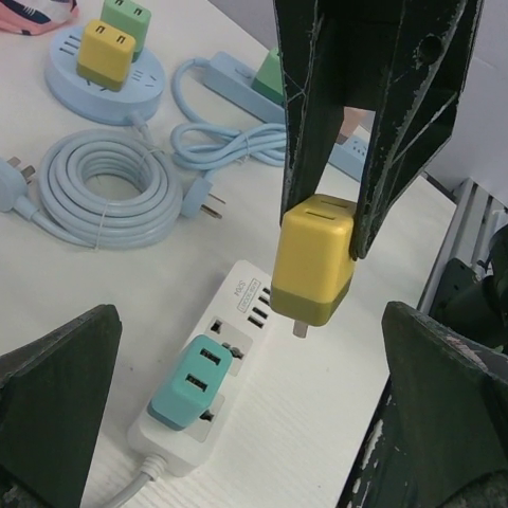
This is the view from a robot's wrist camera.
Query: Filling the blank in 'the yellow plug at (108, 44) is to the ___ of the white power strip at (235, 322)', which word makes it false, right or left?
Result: Right
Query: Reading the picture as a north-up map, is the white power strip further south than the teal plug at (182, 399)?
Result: No
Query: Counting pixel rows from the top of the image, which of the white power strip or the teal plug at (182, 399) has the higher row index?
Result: The teal plug
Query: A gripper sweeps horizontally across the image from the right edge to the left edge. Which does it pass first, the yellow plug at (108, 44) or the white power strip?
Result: The white power strip
